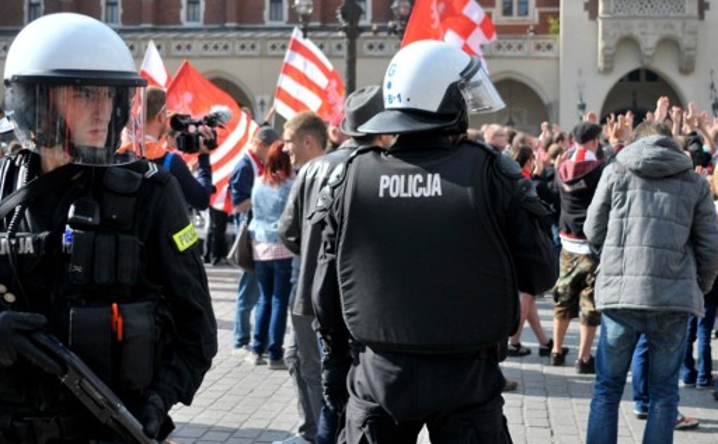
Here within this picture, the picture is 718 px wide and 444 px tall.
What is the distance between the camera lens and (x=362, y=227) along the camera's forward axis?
3458mm

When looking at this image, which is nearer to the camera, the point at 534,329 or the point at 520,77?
the point at 534,329

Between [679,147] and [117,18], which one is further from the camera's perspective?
[117,18]

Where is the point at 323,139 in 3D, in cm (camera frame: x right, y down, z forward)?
(-22, -51, 669)

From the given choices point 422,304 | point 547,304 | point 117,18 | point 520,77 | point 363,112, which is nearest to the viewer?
point 422,304

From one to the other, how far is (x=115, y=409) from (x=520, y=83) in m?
39.9

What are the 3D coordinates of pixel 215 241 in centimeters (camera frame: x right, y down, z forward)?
(-215, 29, 1633)

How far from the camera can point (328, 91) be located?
13794mm

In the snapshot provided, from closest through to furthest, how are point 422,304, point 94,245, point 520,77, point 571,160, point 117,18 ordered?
1. point 94,245
2. point 422,304
3. point 571,160
4. point 520,77
5. point 117,18

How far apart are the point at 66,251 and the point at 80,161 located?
0.79ft

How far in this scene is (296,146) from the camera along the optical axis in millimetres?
6611

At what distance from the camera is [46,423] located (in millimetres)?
2662

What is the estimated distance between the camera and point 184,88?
1380 centimetres

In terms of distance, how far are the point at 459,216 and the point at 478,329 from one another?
0.35m

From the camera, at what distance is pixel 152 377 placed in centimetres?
280

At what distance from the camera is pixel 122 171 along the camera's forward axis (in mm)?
2802

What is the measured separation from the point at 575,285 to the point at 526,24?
34311mm

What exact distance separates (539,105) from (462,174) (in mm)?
39034

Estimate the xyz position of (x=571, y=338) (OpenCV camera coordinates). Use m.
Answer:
(2.01, 1.10, 10.30)

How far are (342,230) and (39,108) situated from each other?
42.9 inches

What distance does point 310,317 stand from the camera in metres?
5.71

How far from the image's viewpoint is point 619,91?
137 feet

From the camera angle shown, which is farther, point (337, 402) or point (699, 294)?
point (699, 294)
